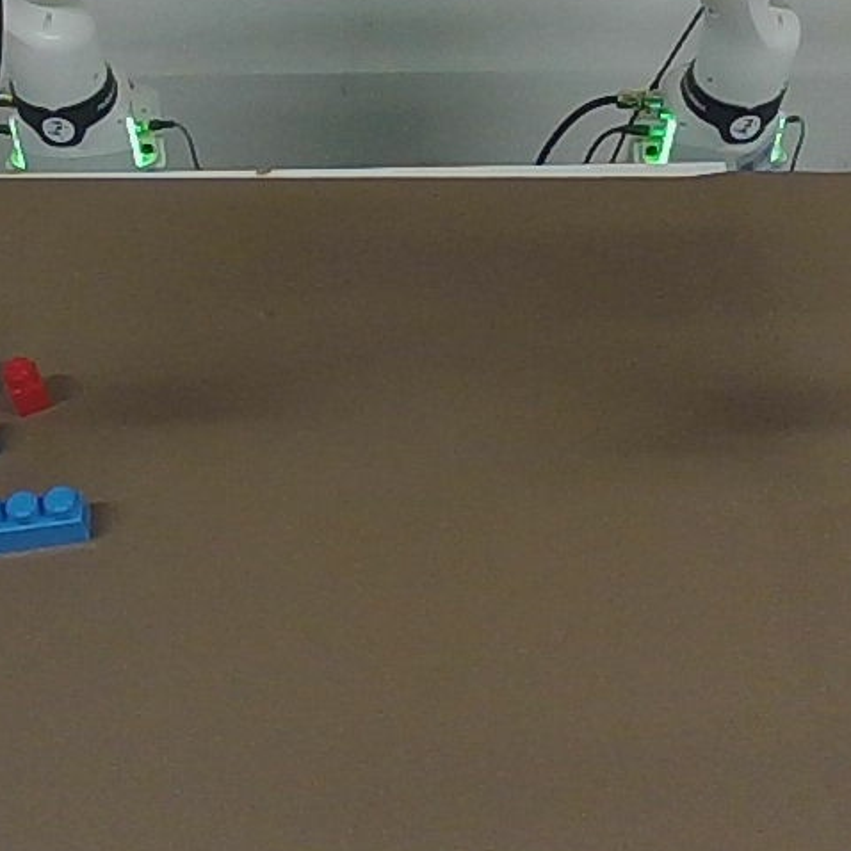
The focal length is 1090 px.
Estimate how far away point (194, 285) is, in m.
1.144
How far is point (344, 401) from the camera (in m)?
1.061
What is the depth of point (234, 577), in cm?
95.0
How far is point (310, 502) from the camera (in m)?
0.995
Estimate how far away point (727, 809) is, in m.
0.847
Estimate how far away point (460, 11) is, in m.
1.821
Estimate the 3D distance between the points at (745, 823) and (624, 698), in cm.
12.8
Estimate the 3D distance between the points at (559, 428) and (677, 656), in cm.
24.1
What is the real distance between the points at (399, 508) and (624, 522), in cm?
20.4
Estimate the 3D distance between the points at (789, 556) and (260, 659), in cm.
47.2
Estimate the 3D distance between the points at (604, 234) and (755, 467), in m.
0.318
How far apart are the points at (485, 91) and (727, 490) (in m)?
1.137
